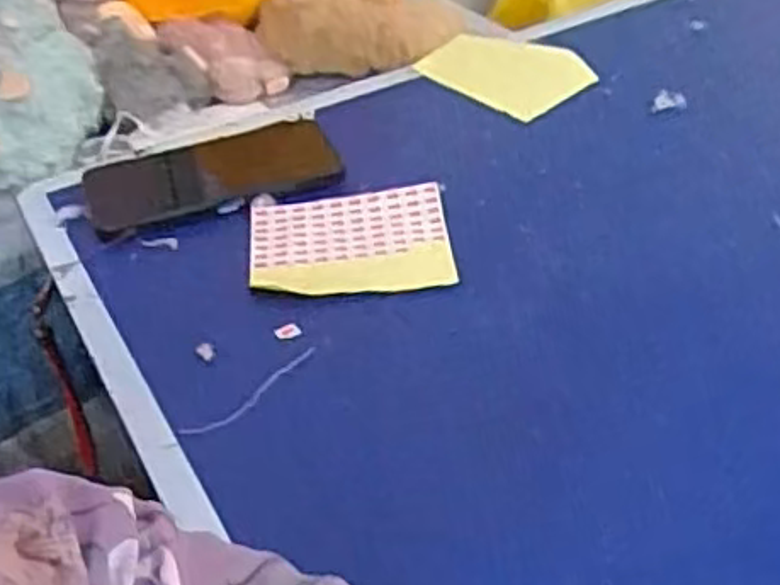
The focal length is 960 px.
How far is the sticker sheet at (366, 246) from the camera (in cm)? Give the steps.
Edges: (248, 258), (448, 232)
Physical span ≈ 12.2 cm
Apparent span = √((448 − 248)² + (258 − 232)²) = 202 px
Distance = focal length × physical span / apparent span = 960 × 12.2 / 202 = 58.0 cm
